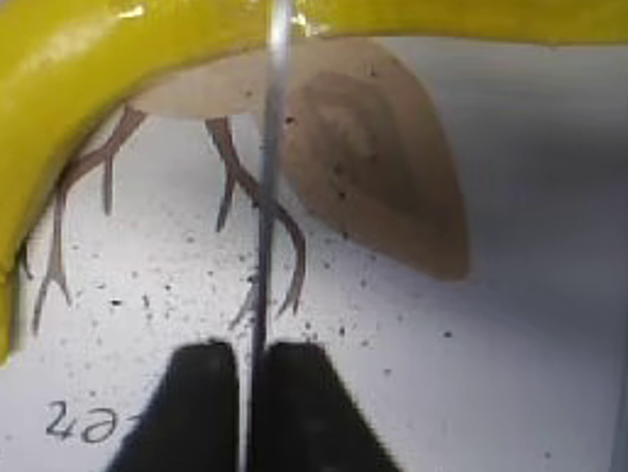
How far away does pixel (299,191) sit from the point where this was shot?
278 mm
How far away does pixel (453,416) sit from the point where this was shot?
283 mm
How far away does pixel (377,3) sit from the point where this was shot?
244 mm
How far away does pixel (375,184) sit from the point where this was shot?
277 mm
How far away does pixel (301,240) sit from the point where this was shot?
279 mm
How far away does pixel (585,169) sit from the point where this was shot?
275 mm
